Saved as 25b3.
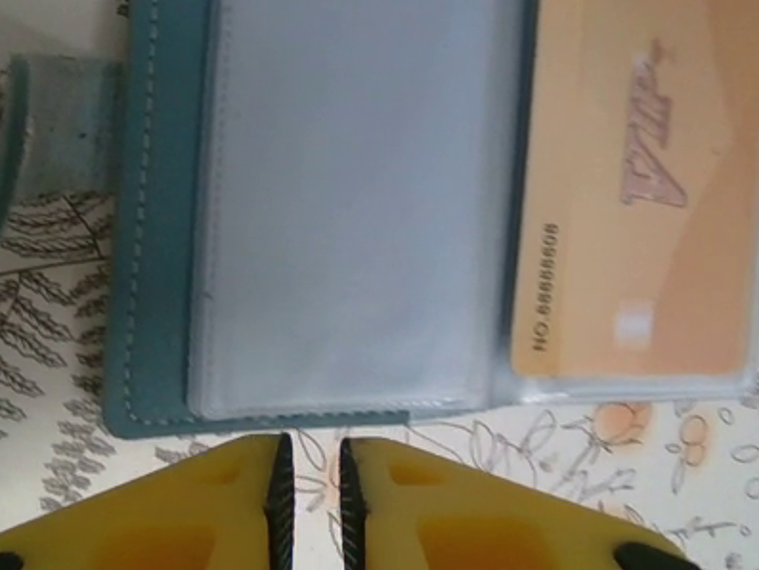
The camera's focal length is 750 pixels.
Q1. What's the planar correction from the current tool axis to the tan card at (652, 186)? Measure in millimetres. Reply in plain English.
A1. Relative to where the gripper currently aims, the tan card at (652, 186) lies 68mm to the right and 9mm up.

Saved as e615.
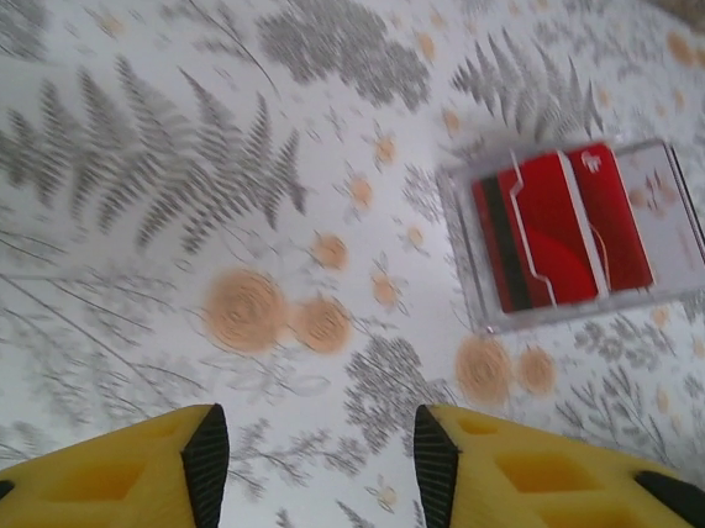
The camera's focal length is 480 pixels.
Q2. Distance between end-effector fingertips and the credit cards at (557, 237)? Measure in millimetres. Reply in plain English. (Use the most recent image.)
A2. The credit cards at (557, 237) lies roughly 225mm from the fingertips.

